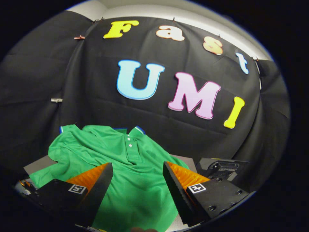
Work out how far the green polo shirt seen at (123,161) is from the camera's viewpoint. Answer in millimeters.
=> 187mm.
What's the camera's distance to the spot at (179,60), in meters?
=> 0.680m.
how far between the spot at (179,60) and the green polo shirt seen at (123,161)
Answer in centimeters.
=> 80.2cm.
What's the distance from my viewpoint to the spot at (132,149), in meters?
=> 0.241m.
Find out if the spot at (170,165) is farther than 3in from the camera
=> Yes.
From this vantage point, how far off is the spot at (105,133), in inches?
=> 10.7in.
